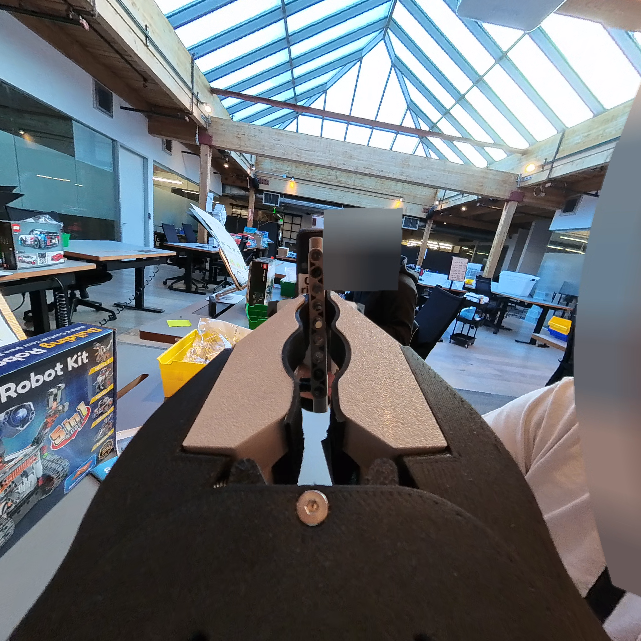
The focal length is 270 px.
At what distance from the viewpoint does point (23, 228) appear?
1.54 m

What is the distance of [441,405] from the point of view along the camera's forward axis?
7.4 cm

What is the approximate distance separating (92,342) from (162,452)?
0.41 meters

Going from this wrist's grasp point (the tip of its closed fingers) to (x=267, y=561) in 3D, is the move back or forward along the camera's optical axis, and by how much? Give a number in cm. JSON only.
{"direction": "back", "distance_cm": 10.9}

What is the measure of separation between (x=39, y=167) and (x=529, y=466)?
240.15 inches

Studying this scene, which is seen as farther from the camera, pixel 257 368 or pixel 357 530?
pixel 257 368

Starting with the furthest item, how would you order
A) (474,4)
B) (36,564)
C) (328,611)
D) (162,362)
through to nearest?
(474,4), (162,362), (36,564), (328,611)

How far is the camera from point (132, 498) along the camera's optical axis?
55 mm

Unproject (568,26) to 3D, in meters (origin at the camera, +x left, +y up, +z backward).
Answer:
(-3.369, 3.995, -3.655)

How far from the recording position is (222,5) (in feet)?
13.72

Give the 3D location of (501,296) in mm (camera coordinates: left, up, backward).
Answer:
(-3312, 443, -4927)

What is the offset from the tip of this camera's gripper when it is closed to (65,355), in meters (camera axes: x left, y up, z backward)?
(0.317, -0.058, -0.181)

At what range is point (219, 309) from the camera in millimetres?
1327

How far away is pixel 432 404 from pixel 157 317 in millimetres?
3595

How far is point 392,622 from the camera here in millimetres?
38

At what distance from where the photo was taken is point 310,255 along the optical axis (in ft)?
0.42

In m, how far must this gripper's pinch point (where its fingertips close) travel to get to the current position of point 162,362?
0.59

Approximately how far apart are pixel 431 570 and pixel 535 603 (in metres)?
0.01

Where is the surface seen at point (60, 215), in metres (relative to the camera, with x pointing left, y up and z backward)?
(4.198, 1.698, -4.349)

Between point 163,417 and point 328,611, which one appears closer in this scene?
point 328,611

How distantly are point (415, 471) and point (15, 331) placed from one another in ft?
2.00

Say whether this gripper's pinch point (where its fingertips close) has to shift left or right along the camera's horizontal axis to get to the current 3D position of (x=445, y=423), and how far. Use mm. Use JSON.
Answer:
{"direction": "right", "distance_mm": 33}

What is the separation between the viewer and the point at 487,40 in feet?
13.89

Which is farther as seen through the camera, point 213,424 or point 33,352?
point 33,352

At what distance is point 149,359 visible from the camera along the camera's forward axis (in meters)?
0.79

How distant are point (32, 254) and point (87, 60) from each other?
4939mm

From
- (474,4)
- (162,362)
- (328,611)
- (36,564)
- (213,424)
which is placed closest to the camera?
(328,611)
